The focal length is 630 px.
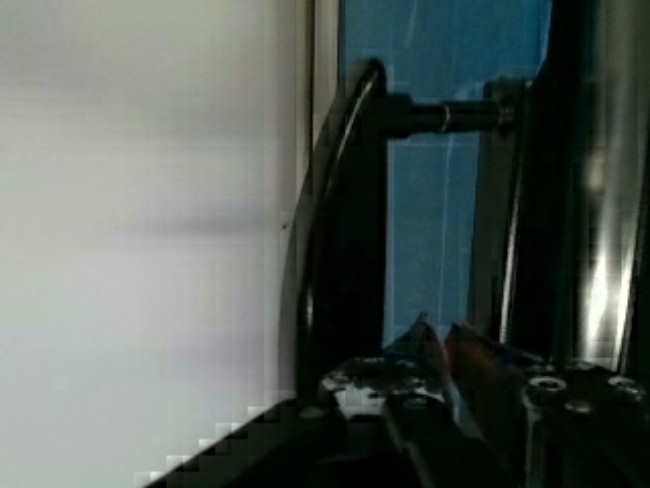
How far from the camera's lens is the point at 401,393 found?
0.383ft

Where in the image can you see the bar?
(332, 234)

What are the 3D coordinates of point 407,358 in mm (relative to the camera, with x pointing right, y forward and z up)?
(18, 138, -25)

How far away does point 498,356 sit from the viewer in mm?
142

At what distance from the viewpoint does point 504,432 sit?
5.30 inches

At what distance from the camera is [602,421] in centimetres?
10.7

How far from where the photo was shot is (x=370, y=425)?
109 millimetres

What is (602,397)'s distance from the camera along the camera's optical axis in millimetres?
119

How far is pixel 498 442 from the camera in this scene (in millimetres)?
137

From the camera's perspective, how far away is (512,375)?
132mm
